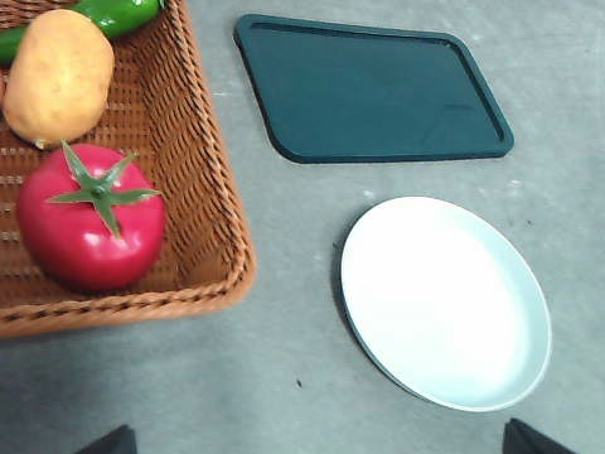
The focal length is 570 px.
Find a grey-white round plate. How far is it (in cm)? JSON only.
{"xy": [448, 309], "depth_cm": 46.6}
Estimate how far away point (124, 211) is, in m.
0.32
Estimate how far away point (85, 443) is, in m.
0.33
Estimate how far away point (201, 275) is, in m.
0.37
